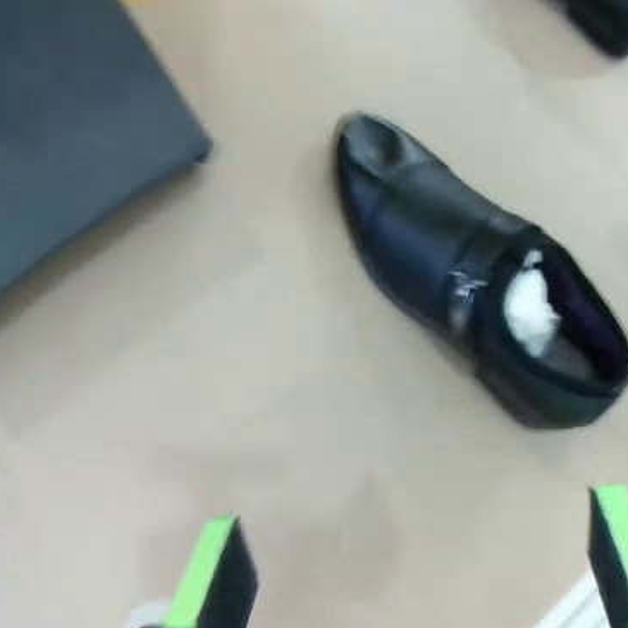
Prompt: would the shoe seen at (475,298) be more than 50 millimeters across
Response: Yes

